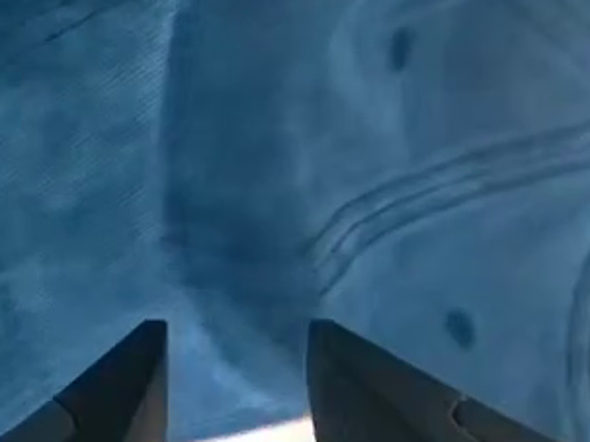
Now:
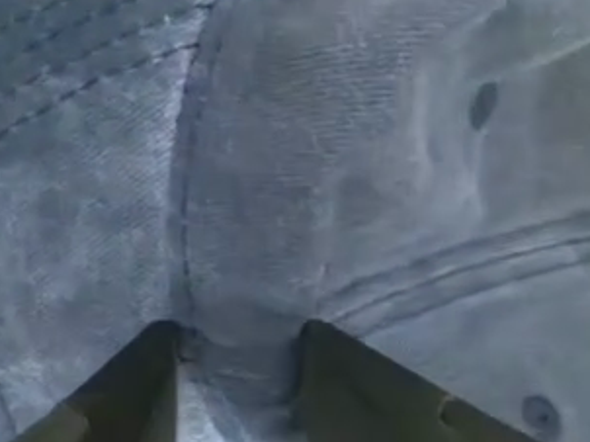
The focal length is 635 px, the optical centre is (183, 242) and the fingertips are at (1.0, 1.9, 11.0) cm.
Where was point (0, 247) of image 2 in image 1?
[9, 160]
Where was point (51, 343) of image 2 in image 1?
[54, 249]
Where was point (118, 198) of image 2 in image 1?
[115, 116]
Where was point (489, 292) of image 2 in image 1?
[418, 222]
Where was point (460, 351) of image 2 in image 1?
[399, 275]
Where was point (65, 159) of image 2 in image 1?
[69, 81]
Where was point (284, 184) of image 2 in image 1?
[261, 105]
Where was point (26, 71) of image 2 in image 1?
[36, 5]
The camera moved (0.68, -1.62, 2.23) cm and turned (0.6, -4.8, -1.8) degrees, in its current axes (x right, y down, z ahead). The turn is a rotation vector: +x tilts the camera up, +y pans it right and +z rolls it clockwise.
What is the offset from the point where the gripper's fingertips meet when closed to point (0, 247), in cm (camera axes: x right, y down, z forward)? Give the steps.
In image 1: (9, 160)
Lens distortion: small
Corrected for the turn = (9, 160) rotated by (-0.6, 4.8, 1.8) degrees = (68, 164)
Parallax in y = 164 - 247 = -83 px
Pixels from centre = 164 - 242 = -78 px
Depth = (focal length * move down - pixels from centre * move ahead) / parallax = (635 * (-1.62) - (-78) * 2.23) / (-83) = (-1028.7 - (-173.94)) / (-83) = -854.76 / (-83) = 10.3 cm
Right of the camera = (x - centre x) * depth / focal length = (0 - 183) * 10.3 / 635 = -3.0 cm
Down from the camera = (y - centre y) * depth / focal length = (247 - 242) * 10.3 / 635 = 0.1 cm
From the fingertips = (right, down, depth) - fingertips = (-3.0, 0.1, 10.3) - (1.0, 1.9, 11.0) = (-4.0, -1.8, -0.7) cm
Between the fingers? no
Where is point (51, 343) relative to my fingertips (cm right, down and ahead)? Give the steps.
In image 1: (54, 249)
Lens distortion: small
Corrected for the turn = (54, 249) rotated by (-0.6, 4.8, 1.8) degrees = (108, 252)
Parallax in y = 252 - 343 = -91 px
Pixels from centre = 252 - 242 = 10 px
Depth = (focal length * move down - pixels from centre * move ahead) / parallax = (635 * (-1.62) - 10 * 2.23) / (-91) = (-1028.7 - 22.3) / (-91) = -1051 / (-91) = 11.5 cm
Right of the camera = (x - centre x) * depth / focal length = (51 - 183) * 11.5 / 635 = -2.4 cm
Down from the camera = (y - centre y) * depth / focal length = (343 - 242) * 11.5 / 635 = 1.8 cm
From the fingertips = (right, down, depth) - fingertips = (-2.4, 1.8, 11.5) - (1.0, 1.9, 11.0) = (-3.4, -0.1, 0.5) cm
Between the fingers? maybe
